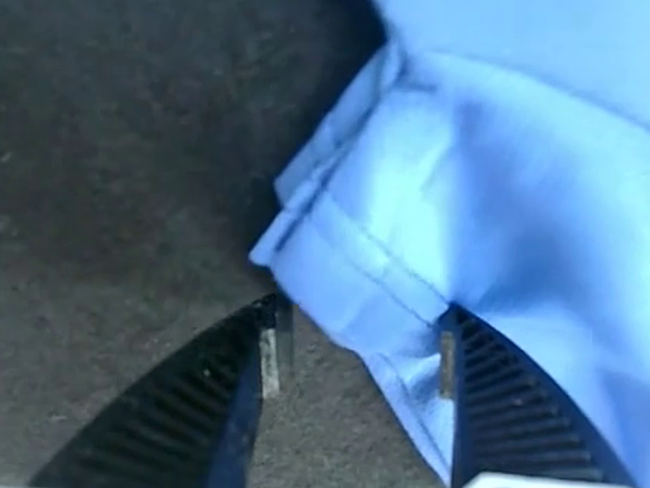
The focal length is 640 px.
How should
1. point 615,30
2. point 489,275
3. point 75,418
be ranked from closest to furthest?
point 615,30
point 489,275
point 75,418

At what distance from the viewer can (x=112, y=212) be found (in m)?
0.125

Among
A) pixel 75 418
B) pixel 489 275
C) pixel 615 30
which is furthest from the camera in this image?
pixel 75 418

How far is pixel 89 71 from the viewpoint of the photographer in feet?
0.353

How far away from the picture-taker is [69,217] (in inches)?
4.99

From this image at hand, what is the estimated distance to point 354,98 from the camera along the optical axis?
0.354 feet

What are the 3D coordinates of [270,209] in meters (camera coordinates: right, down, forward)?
(-0.011, -0.007, 0.122)

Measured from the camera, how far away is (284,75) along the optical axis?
0.105m

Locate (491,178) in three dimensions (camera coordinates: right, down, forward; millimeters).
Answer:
(30, -12, 115)

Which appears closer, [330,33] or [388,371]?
[330,33]

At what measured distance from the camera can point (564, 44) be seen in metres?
0.102

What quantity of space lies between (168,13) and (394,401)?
94mm

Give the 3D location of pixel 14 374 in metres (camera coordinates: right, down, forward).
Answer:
(-0.075, 0.031, 0.157)

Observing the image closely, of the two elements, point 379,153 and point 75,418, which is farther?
point 75,418

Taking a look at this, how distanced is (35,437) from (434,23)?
0.477 feet

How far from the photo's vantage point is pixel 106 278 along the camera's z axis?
13.5 cm

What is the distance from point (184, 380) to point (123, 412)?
10mm

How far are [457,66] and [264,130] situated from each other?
35 millimetres

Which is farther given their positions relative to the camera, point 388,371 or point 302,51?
point 388,371

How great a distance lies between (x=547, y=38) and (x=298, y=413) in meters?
0.097

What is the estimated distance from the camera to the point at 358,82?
10.7cm

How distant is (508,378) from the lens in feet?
0.337

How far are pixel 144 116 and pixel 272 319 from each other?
4.3 centimetres
